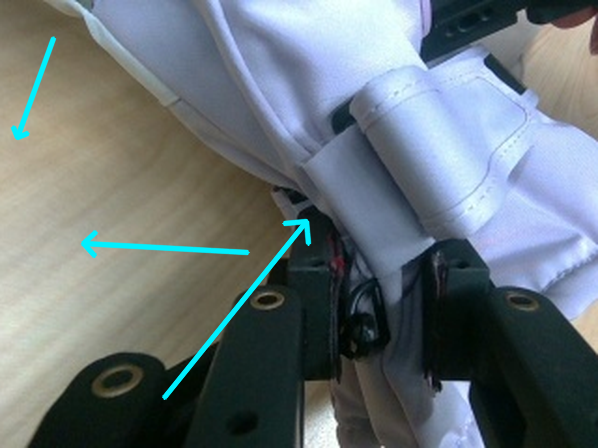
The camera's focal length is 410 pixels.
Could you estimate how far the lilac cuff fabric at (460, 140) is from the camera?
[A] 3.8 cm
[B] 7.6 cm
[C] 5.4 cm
B
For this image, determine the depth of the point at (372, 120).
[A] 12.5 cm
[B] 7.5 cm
B
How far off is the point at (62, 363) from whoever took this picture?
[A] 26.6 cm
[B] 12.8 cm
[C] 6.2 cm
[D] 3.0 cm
B
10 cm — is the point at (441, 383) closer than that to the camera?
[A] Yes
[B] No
A
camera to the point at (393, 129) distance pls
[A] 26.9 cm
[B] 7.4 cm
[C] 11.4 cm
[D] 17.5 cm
B
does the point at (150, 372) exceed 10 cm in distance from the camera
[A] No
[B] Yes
A
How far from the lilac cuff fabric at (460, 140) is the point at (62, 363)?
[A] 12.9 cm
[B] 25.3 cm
A
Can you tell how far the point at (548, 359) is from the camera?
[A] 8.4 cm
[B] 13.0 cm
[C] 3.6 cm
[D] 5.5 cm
D
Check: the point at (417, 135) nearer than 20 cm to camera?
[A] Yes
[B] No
A
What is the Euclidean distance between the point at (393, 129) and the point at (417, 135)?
0.5 cm
